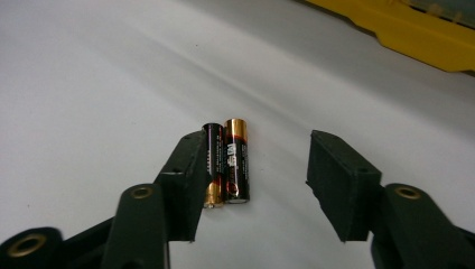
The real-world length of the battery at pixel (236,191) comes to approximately 2.0 inches.
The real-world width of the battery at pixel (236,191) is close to 0.5 inches.
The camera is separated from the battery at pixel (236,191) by 5.3 inches.
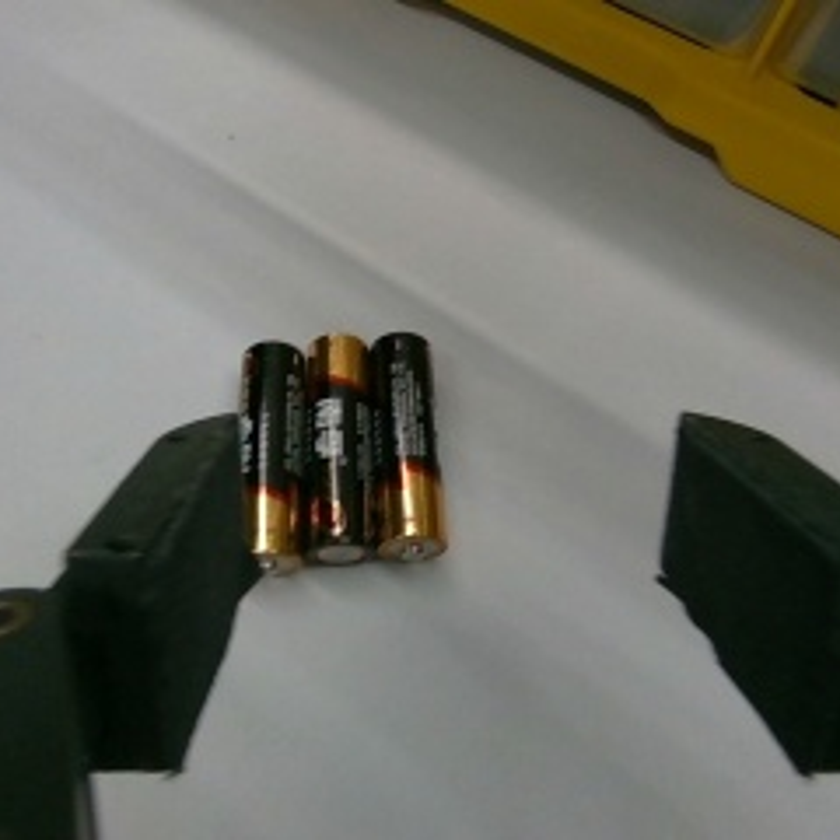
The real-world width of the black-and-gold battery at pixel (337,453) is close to 0.5 inches.
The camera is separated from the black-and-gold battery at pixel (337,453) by 6.2 inches.
